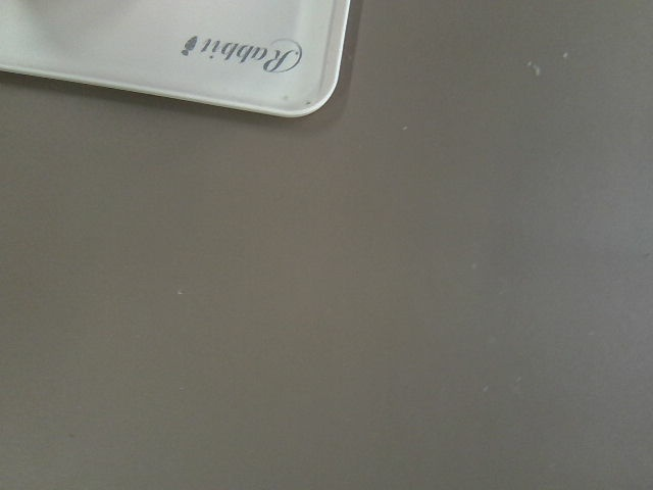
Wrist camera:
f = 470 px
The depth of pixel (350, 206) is 13 inches.
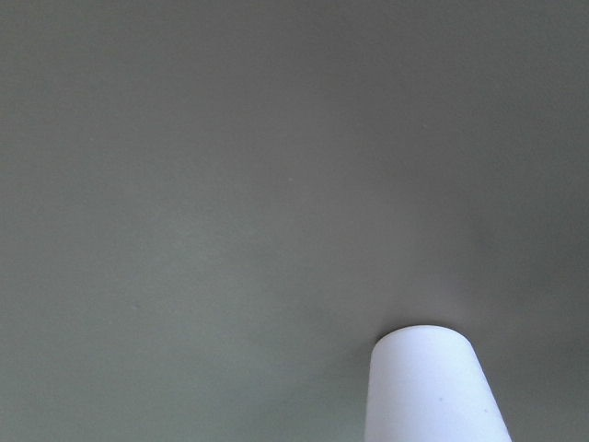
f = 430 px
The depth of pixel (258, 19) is 6 inches.
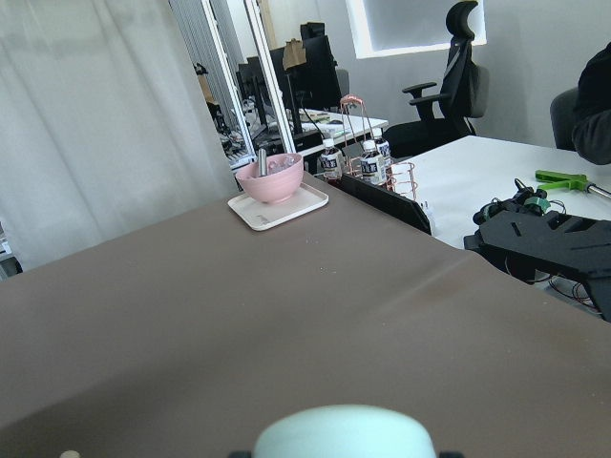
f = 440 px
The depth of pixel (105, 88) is 67 inches.
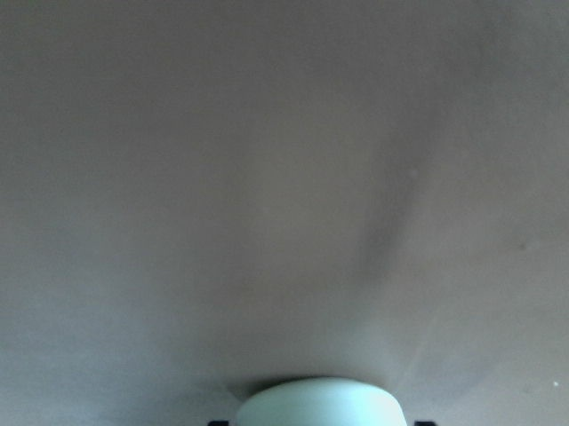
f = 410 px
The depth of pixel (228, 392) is 5 inches.
